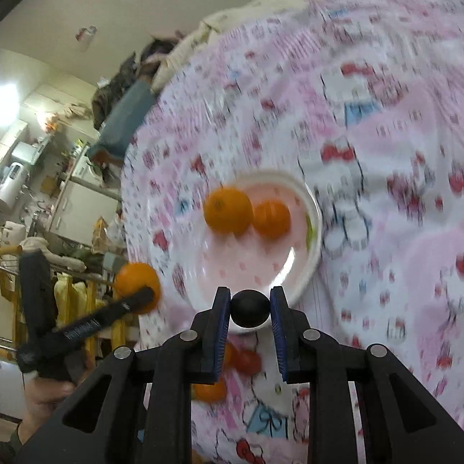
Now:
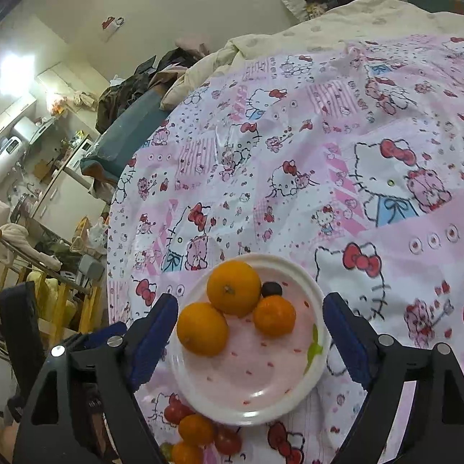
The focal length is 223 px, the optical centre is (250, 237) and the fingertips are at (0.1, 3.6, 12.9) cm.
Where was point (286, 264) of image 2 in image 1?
[273, 173]
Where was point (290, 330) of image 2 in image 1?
[287, 229]
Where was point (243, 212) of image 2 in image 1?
[235, 149]
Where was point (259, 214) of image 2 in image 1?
[248, 146]
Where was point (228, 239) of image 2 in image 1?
[225, 172]
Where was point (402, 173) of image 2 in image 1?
[363, 83]
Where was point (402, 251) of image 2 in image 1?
[372, 138]
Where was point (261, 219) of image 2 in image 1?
[250, 148]
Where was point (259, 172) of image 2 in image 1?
[244, 116]
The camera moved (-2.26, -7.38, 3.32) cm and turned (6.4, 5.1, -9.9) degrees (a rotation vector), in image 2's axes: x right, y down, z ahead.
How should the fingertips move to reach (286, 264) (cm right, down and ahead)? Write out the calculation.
Same point in image 1: (273, 173)
Lens distortion: small
With the camera's turn undone = (273, 173) rotated by (-6.4, -5.1, 9.9) degrees = (261, 202)
Parallax in y = 202 - 264 = -62 px
Pixels from centre = 202 - 237 = -35 px
Depth = (focal length * move down - pixels from centre * move ahead) / parallax = (223 * (-7.38) - (-35) * 3.32) / (-62) = (-1645.74 - (-116.2)) / (-62) = -1529.54 / (-62) = 24.7 cm
Right of the camera = (x - centre x) * depth / focal length = (286 - 250) * 24.7 / 223 = 4.0 cm
Down from the camera = (y - centre y) * depth / focal length = (264 - 237) * 24.7 / 223 = 3.0 cm
Offset = (right, down, depth) - fingertips = (4.0, 3.0, 24.7) - (0.1, 3.6, 12.9) = (3.9, -0.6, 11.8) cm
Between the fingers? no
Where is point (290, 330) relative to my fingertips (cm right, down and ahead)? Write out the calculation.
Same point in image 1: (287, 229)
Lens distortion: too large to triangulate
Depth ≈ 20.5 cm
Right of the camera ≈ 4.0 cm
Down from the camera ≈ 9.1 cm
Offset = (right, down, depth) - fingertips = (4.0, 9.1, 20.5) - (0.1, 3.6, 12.9) = (3.9, 5.5, 7.6) cm
Between the fingers? no
